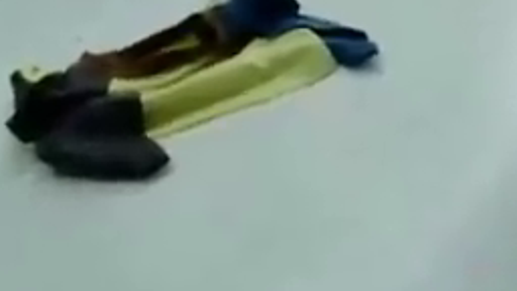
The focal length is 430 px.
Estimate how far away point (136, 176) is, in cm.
30.6
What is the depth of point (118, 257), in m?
0.247
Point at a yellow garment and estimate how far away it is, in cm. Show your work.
Pixel: (207, 89)
Endpoints: (144, 106), (329, 53)
Apparent size = sqrt((329 - 144)**2 + (106 - 53)**2) = 192 px
Physical size ~ 17.1 cm
Depth = focal length * physical size / apparent size = 430 * 17.1 / 192 = 38.3 cm
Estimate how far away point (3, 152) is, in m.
0.362
